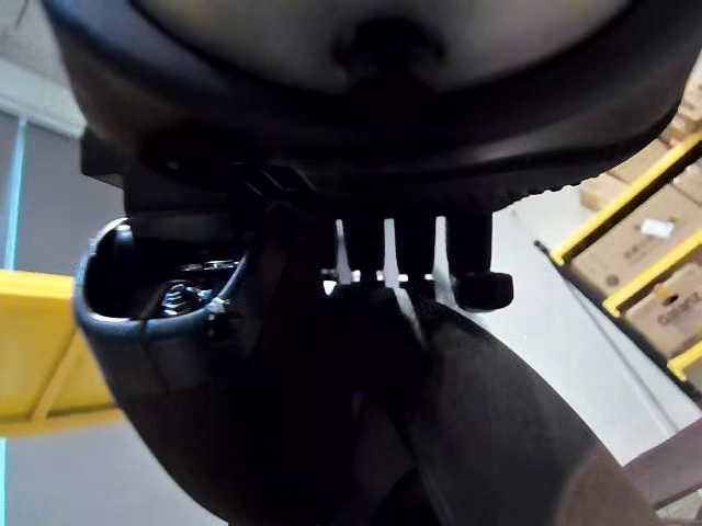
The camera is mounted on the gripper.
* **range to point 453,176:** 2.5 inches
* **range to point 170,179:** 2.4 inches
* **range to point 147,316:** 2.0 inches
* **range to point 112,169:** 2.6 inches
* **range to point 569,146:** 2.5 inches
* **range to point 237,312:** 2.3 inches
